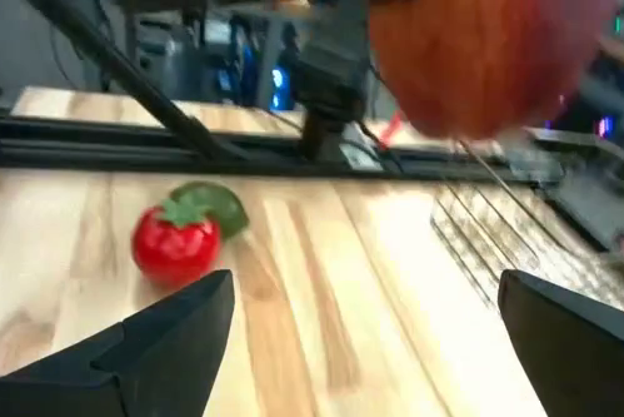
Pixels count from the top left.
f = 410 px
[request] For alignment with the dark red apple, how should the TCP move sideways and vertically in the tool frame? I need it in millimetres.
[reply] 25 mm to the right, 59 mm up
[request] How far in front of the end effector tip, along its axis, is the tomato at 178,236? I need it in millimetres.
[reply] 193 mm
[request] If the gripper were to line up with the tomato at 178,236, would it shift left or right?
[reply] Left
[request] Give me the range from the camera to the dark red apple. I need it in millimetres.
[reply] 99 mm
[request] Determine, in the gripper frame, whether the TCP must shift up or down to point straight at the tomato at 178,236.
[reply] Down
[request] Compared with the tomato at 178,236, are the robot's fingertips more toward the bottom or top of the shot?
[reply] Bottom
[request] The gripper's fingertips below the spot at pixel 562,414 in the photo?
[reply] No
